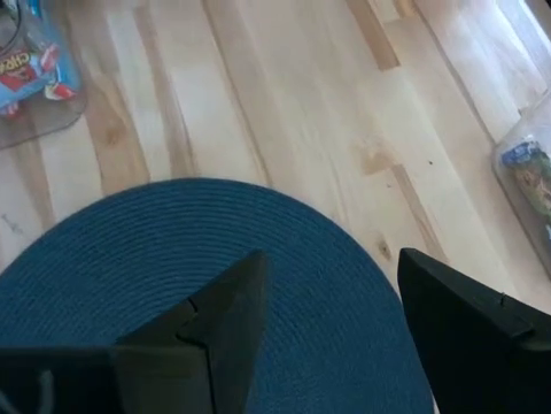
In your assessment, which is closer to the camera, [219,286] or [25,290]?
[219,286]

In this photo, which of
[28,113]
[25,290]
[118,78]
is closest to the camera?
[25,290]

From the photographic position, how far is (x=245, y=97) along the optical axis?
36.3 centimetres

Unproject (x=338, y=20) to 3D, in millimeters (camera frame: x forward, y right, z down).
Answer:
(382, 66, -194)

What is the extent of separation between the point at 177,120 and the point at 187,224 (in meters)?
0.103

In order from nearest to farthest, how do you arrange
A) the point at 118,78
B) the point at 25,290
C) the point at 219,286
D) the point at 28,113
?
1. the point at 219,286
2. the point at 25,290
3. the point at 28,113
4. the point at 118,78

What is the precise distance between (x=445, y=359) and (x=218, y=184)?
280 millimetres

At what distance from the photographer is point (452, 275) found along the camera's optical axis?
8.5cm

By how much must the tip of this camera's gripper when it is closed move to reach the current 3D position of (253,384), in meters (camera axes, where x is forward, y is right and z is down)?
(0.185, -0.036, 0.120)

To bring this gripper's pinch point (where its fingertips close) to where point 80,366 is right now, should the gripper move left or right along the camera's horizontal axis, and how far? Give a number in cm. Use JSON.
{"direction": "left", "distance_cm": 3.7}

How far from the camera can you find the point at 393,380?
0.944 ft

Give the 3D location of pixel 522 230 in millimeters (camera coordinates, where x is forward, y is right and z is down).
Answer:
(315, 221, 21)

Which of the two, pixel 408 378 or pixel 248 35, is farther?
pixel 248 35

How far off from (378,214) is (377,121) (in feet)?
0.300

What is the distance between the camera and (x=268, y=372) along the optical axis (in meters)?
0.295

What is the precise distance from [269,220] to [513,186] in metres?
0.222

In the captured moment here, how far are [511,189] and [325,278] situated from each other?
18.8cm

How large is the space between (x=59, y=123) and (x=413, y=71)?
1.128ft

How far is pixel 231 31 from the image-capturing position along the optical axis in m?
0.384

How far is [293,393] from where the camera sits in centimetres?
28.9

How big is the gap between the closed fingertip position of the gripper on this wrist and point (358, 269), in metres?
0.213

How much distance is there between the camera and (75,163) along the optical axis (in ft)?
1.158

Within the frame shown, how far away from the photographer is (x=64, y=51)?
35.2cm

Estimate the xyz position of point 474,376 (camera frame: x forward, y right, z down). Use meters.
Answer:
(0.068, 0.038, 0.032)

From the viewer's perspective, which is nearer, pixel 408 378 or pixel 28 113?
pixel 408 378

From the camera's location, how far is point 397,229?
1.055ft

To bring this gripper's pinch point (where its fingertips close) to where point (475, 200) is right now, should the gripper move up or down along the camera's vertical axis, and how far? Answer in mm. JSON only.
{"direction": "up", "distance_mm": 23}
